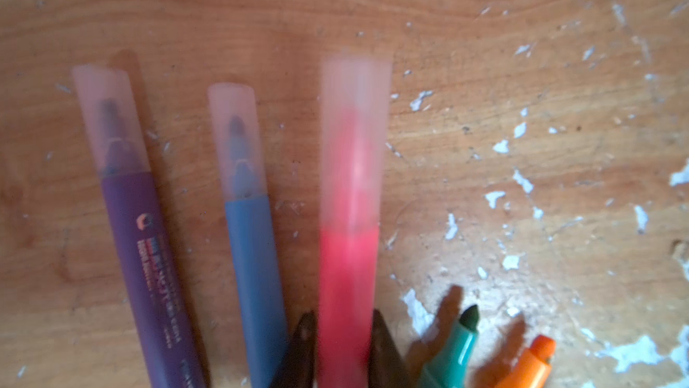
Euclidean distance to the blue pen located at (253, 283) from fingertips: 3.2 centimetres
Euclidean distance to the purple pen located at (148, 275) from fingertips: 6.8 centimetres
